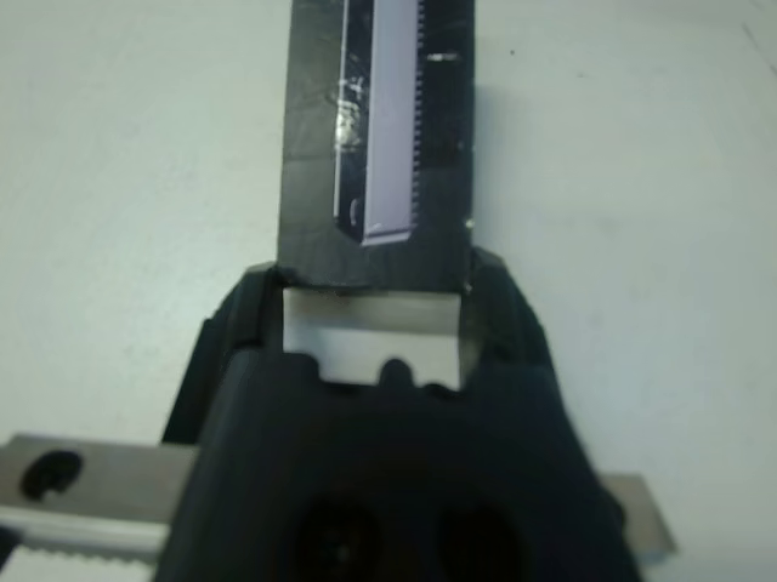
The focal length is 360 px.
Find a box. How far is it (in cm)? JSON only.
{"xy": [376, 190], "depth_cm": 9.7}
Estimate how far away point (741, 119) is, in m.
0.14
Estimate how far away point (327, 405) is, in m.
0.05
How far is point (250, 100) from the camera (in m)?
0.15
